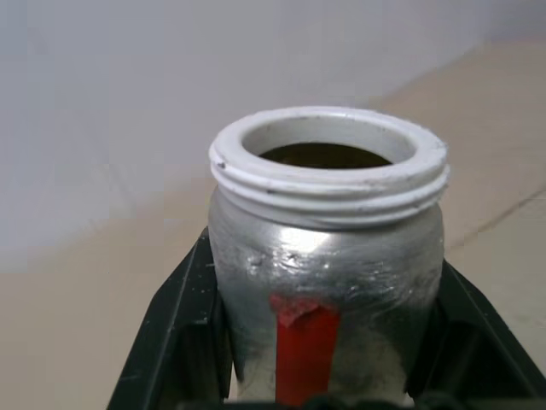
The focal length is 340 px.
Give the depth of pixel (343, 162) relative to the camera. (in centimetres) Tell me briefly.
=> Pixel (343, 162) is at a depth of 7.3 centimetres.
How far from the camera would you say pixel (75, 111) is? (in centimetres) Tell me briefly.
=> The estimated depth of pixel (75, 111) from the camera is 44.7 centimetres.
Quick one: pixel (214, 284) or pixel (91, 174), which is farther out from the camera? Tell me briefly.
=> As for pixel (91, 174) and pixel (214, 284), the farther away is pixel (91, 174).
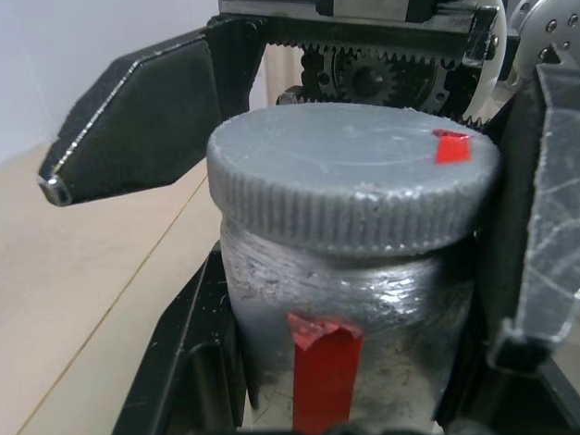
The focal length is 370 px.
Give the depth of pixel (59, 362) relative to the camera. (in centimetres) Tell me briefly.
=> Pixel (59, 362) is at a depth of 26.6 centimetres.
How far from the camera would you say pixel (21, 269) is? (in centimetres) Tell me briefly.
=> The estimated depth of pixel (21, 269) from the camera is 36.3 centimetres.
Quick one: pixel (562, 390) or pixel (338, 22), which is farther out from the camera? Tell me briefly.
=> As for pixel (338, 22) and pixel (562, 390), the farther away is pixel (338, 22).
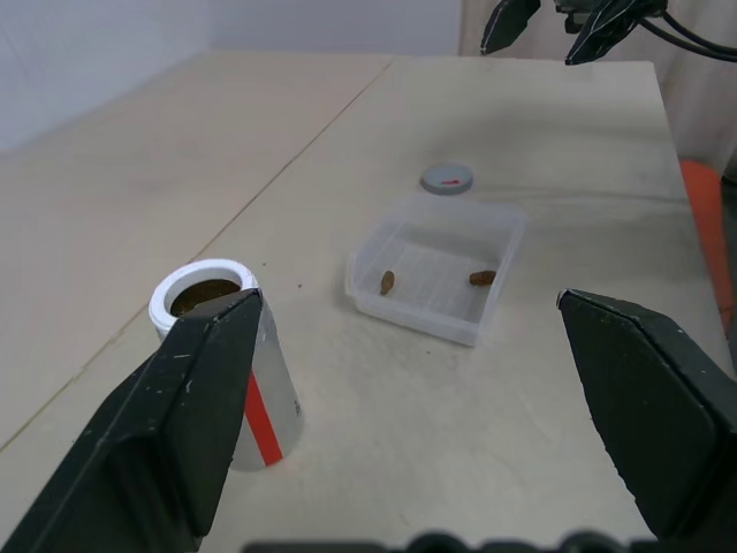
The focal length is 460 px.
Give the depth of pixel (354, 115) relative to the camera. (in centimetres) Tell me briefly.
=> Pixel (354, 115) is at a depth of 54.7 centimetres.
How far from the camera would you say pixel (33, 393) is? (in centimetres) Tell me briefly.
=> The estimated depth of pixel (33, 393) from the camera is 26.5 centimetres.
Quick one: pixel (202, 328) or pixel (317, 142), which is farther out from the camera? Tell me briefly.
=> As for pixel (317, 142) and pixel (202, 328), the farther away is pixel (317, 142).
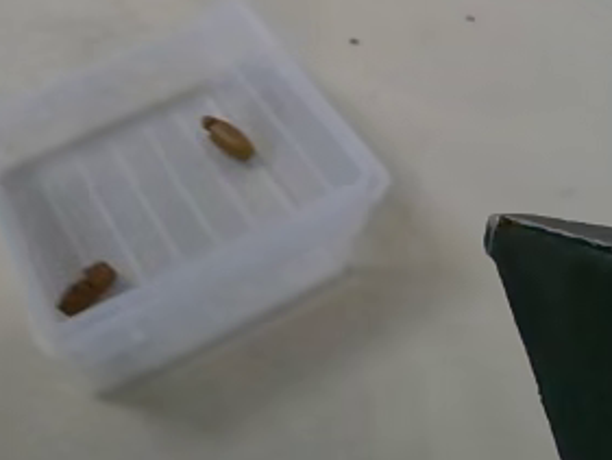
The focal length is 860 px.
Give the depth of pixel (329, 424) relative to the camera. (in centimetres) Tell me briefly.
=> Pixel (329, 424) is at a depth of 23.1 centimetres.
How far from the camera would you say pixel (591, 373) is? (in centimetres) Tell me briefly.
=> The estimated depth of pixel (591, 373) from the camera is 9.1 centimetres.
Quick one: pixel (608, 234) or pixel (83, 70), which is farther out from the camera? Tell me briefly.
=> As for pixel (83, 70) and pixel (608, 234), the farther away is pixel (83, 70).
